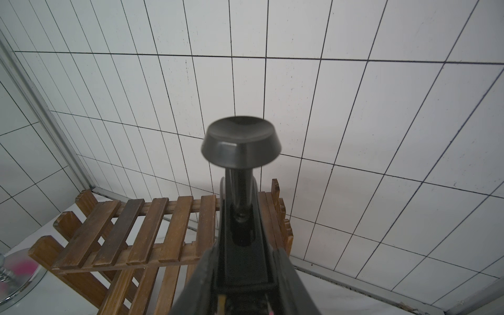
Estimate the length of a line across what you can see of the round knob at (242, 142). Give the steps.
True size: about 3.5 cm
Endpoints: (203, 142), (279, 142)
Size in the image = 279 - 203 = 76 px
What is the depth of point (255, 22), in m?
0.252
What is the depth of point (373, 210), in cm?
33.9
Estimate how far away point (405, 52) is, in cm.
21.2
